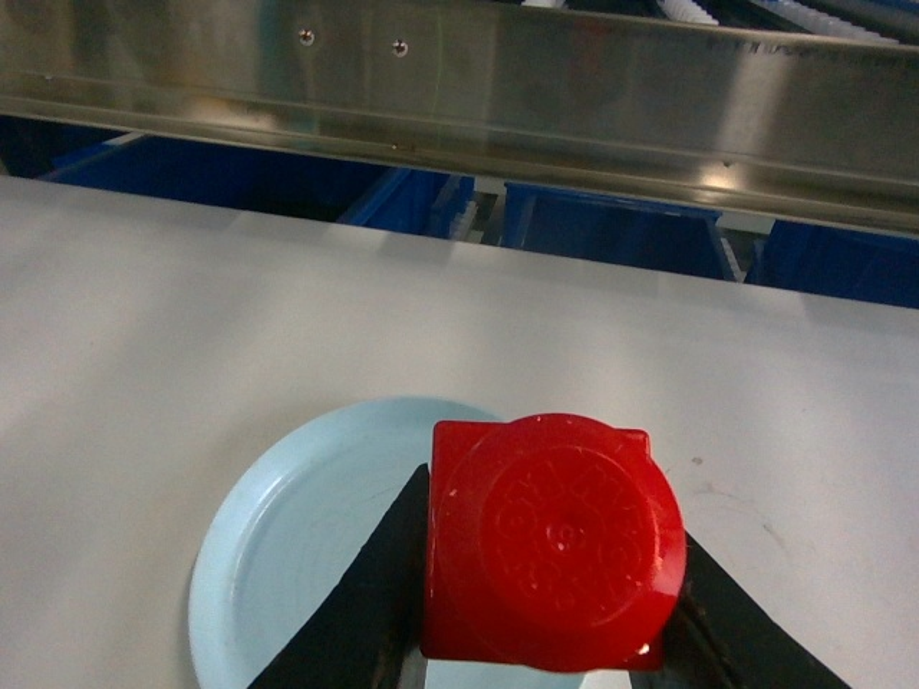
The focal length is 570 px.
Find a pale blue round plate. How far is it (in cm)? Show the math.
Location: (292, 524)
Endpoints: (190, 639), (414, 398)
Apparent span = sqrt((414 - 190)**2 + (639 - 398)**2) = 329 px
Actual span ~ 15.2 cm
Distance = focal length * actual span / apparent span = 570 * 15.2 / 329 = 26.3 cm
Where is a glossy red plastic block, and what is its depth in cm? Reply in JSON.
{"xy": [556, 537], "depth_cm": 6.4}
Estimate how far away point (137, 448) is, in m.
0.315
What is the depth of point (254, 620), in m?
0.251
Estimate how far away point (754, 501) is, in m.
0.309
